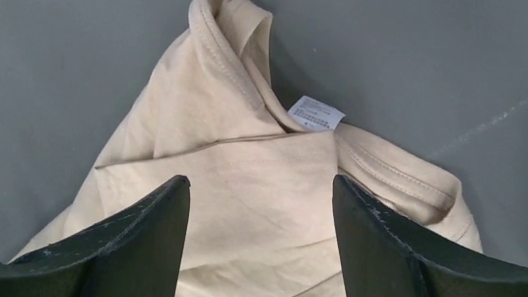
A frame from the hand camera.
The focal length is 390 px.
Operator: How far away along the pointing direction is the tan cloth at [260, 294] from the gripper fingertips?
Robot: I'd say 0.9 cm.
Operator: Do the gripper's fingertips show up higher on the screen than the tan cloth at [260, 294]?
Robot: Yes.
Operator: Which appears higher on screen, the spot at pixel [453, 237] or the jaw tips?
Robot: In the shot, the jaw tips appear higher than the spot at pixel [453, 237].
